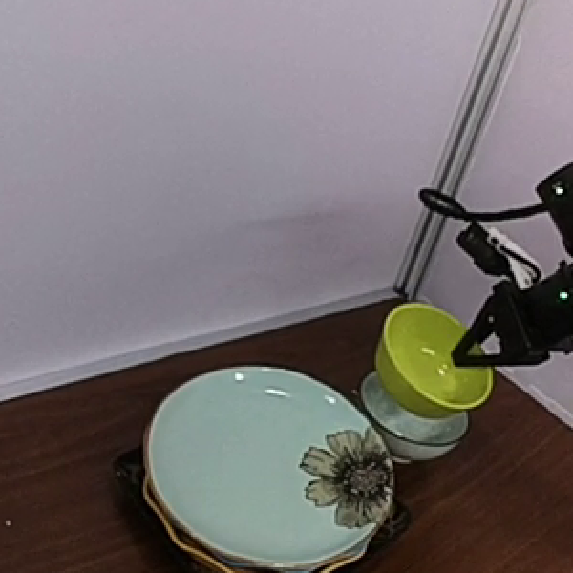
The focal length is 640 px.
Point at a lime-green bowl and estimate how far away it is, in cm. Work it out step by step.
Location: (419, 371)
Endpoints: (396, 309), (457, 411)
Span in pixels = √((457 - 396)² + (411 - 309)²) = 119 px
True span ≈ 11.0 cm
Depth = focal length · true span / span in pixels = 640 · 11.0 / 119 = 59.2 cm
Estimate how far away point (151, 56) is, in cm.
49.2
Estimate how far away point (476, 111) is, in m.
0.820
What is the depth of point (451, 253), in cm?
91.6
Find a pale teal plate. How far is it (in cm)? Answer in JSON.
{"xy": [270, 466], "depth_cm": 49.9}
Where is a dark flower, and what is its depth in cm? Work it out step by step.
Location: (350, 470)
Endpoints: (306, 488), (393, 470)
Span in pixels = √((393 - 306)² + (488 - 470)²) = 89 px
True span ≈ 7.2 cm
Depth = focal length · true span / span in pixels = 640 · 7.2 / 89 = 51.8 cm
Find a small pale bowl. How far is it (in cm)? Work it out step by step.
Location: (413, 438)
Endpoints: (361, 404), (456, 446)
Span in pixels = √((456 - 361)² + (446 - 404)²) = 104 px
True span ≈ 9.7 cm
Depth = focal length · true span / span in pixels = 640 · 9.7 / 104 = 59.7 cm
